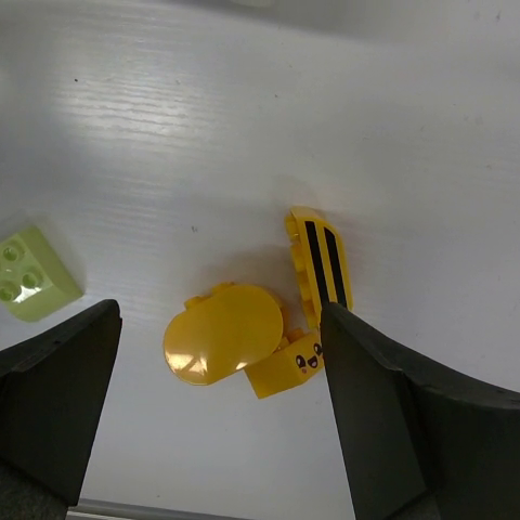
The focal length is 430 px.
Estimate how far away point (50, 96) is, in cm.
21.3
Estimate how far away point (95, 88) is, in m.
0.212
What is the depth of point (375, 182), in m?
0.221
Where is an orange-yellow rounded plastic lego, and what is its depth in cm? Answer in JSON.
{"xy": [226, 333], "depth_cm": 20.7}
